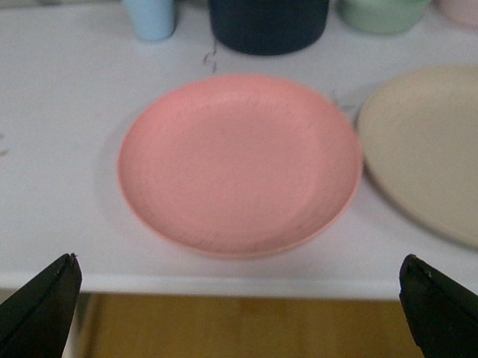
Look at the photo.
1. To reach the beige plate at pixel [435, 127], does the pink plate at pixel [240, 164] need to go left or right, judging by the image?
right
2. Is the width of the pink plate at pixel [240, 164] smaller than 3.6 inches?
No
